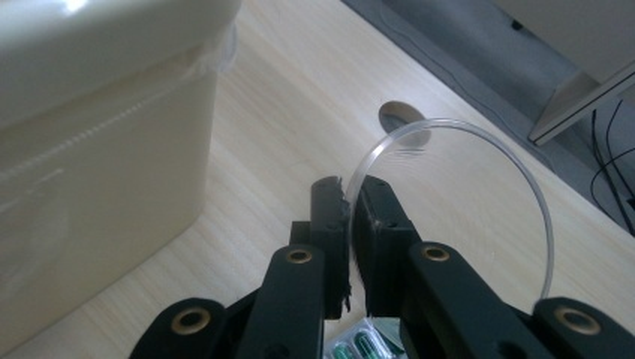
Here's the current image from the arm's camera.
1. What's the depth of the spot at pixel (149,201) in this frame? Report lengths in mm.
124 millimetres
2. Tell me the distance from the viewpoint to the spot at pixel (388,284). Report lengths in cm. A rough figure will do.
8 centimetres
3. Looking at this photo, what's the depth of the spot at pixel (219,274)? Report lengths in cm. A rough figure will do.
18 centimetres
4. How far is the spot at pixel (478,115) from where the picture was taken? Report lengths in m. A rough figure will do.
0.32 metres
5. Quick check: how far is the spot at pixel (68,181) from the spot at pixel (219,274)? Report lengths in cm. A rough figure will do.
11 centimetres
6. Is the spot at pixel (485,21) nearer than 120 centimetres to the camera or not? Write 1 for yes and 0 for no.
0
